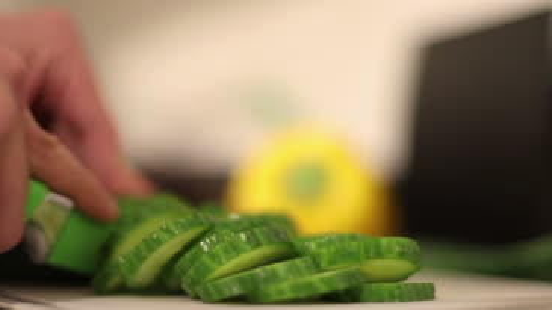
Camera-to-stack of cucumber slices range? 0.395 m
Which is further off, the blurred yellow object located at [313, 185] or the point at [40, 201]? the blurred yellow object located at [313, 185]
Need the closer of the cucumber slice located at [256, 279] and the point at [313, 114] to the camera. the cucumber slice located at [256, 279]
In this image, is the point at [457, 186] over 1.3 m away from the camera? no
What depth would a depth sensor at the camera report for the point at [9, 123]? 0.368 m
